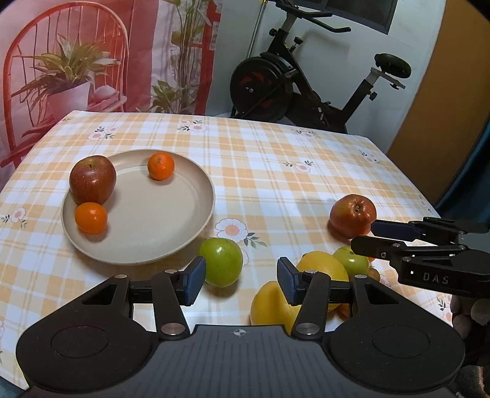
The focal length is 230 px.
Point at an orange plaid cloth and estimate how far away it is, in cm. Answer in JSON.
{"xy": [275, 171], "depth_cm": 38.9}
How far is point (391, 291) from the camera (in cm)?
7.3
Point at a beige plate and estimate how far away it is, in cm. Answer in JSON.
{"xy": [159, 226], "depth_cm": 25.9}
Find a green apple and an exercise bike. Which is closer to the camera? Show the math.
Green apple: at (221, 261), depth ≈ 20.1 cm
Exercise bike: at (300, 82), depth ≈ 116.1 cm
Compare the depths: 20.1 < 116.1
Closer: green apple
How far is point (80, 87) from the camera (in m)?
0.457
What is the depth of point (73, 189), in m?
0.217
